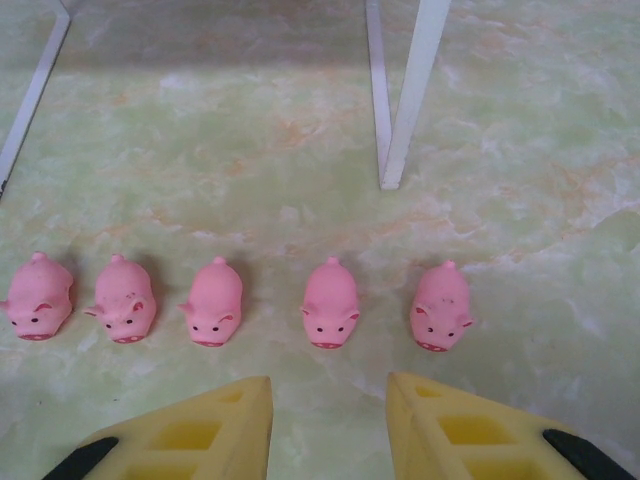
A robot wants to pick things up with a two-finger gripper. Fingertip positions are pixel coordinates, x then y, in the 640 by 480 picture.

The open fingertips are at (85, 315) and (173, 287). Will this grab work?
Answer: Yes

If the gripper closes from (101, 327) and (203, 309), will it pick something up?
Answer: No

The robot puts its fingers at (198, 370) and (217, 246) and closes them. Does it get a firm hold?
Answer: Yes

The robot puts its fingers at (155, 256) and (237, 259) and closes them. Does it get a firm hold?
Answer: No

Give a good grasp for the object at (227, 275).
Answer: [[174, 304], [261, 305]]

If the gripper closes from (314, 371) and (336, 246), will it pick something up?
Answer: Yes

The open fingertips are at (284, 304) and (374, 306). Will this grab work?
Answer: Yes

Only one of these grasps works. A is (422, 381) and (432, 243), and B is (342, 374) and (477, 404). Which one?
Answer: A

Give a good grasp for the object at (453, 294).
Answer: [[389, 306], [480, 311]]

